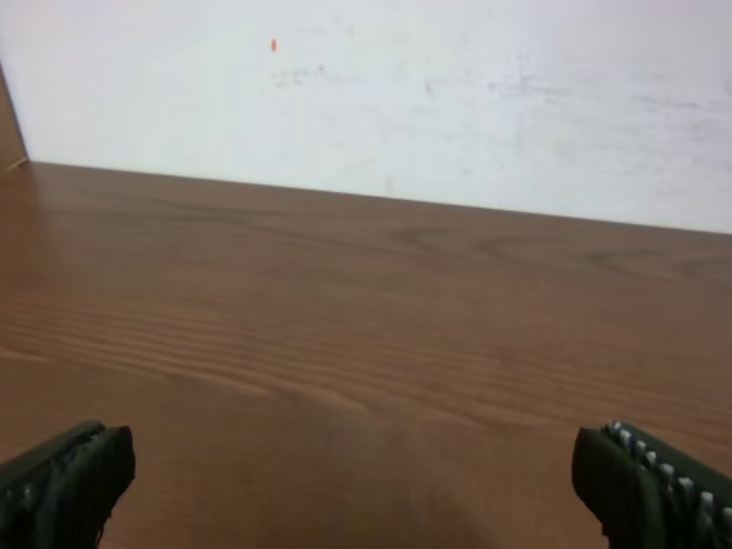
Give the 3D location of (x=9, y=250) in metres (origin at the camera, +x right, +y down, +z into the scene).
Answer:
(-0.341, -0.023, 0.464)

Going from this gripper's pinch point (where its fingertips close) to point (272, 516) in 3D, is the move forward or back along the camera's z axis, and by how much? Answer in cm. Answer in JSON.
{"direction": "forward", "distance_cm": 16.0}

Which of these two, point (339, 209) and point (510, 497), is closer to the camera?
point (510, 497)

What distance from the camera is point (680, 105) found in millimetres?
524

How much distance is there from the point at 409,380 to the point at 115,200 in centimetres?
42.4

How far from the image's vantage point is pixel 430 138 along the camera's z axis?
22.65 inches

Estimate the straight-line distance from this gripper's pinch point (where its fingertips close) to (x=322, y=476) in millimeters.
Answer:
200

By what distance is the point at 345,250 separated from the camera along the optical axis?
498mm

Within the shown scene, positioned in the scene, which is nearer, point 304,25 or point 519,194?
point 304,25

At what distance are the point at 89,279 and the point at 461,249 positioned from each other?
0.354 metres

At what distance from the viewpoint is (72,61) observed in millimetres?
586

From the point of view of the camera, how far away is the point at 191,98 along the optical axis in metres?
0.590

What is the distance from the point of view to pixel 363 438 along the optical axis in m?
0.301

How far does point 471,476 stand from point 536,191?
0.401 m

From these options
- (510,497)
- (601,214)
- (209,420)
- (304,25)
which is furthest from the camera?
(601,214)

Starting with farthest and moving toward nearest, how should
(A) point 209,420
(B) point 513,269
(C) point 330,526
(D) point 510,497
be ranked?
(B) point 513,269
(A) point 209,420
(D) point 510,497
(C) point 330,526

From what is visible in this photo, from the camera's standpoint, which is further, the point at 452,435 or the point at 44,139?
the point at 44,139

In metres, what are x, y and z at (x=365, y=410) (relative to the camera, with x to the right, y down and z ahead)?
(-0.001, 0.088, 0.320)

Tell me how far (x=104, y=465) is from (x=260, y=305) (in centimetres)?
32.4

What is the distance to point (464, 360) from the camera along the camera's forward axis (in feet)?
1.204

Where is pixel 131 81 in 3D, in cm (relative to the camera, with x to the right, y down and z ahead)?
(-28.3, -23.3, 58.9)

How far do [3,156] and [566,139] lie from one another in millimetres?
690

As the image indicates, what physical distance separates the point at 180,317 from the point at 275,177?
285 mm

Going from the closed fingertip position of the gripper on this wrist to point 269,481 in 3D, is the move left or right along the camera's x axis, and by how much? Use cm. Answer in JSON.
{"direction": "left", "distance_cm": 5.1}

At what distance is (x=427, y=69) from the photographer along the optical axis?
538 millimetres

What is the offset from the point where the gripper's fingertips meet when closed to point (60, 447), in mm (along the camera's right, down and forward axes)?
(-47, -6, -16)

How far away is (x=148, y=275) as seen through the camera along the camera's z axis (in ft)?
1.448
